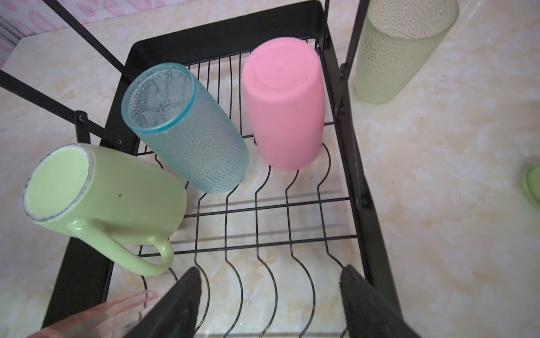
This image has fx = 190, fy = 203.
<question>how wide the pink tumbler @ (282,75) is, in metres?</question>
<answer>Close to 0.063 m.</answer>
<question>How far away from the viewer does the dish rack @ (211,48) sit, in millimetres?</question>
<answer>298 mm from the camera.</answer>
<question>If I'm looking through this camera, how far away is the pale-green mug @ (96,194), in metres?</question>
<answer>About 0.137 m.</answer>
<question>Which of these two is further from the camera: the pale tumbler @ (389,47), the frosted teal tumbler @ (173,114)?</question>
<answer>That would be the pale tumbler.</answer>
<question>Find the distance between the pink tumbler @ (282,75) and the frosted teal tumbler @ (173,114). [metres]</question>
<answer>It's about 0.081 m.</answer>
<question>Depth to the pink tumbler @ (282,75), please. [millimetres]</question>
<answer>136 mm or so.</answer>
